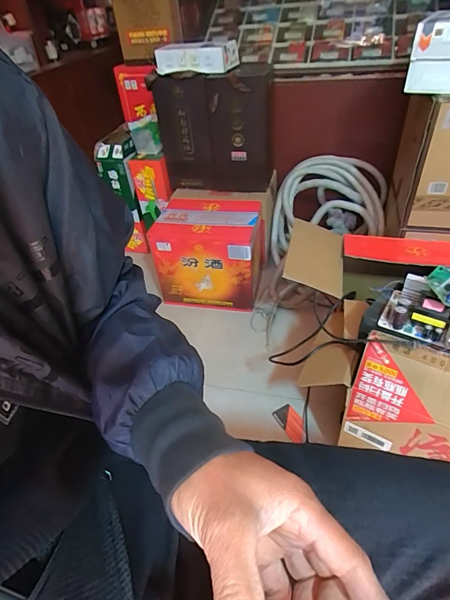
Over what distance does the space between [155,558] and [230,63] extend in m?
1.156

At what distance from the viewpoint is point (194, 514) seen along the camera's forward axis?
206 millimetres

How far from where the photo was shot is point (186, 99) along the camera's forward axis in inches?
42.81

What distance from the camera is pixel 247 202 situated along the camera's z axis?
1.180 metres

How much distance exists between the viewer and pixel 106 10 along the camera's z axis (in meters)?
2.074

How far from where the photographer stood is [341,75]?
1104 mm

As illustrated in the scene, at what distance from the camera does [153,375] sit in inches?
10.82

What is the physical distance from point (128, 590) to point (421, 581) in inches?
9.10

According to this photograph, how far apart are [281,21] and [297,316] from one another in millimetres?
946

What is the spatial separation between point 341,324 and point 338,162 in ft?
2.152

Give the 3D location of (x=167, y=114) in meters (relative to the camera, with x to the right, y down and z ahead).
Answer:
(-0.184, -0.594, 1.159)

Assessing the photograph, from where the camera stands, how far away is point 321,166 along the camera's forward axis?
124.8 centimetres

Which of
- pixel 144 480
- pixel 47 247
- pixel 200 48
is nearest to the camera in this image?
pixel 47 247

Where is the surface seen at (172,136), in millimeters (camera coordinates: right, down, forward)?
(-177, -547, 1207)

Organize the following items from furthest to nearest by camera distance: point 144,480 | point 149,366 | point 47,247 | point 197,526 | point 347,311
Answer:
point 347,311, point 144,480, point 149,366, point 47,247, point 197,526

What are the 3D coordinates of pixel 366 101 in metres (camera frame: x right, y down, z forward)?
(0.409, -0.577, 1.050)

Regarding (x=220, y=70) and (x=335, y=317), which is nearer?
(x=335, y=317)

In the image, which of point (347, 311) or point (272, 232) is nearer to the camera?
point (347, 311)

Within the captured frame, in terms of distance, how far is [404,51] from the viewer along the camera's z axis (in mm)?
1063

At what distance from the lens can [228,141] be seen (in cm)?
114.1

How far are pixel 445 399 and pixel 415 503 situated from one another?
326mm

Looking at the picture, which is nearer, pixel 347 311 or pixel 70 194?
pixel 70 194

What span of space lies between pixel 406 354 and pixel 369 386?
86 mm
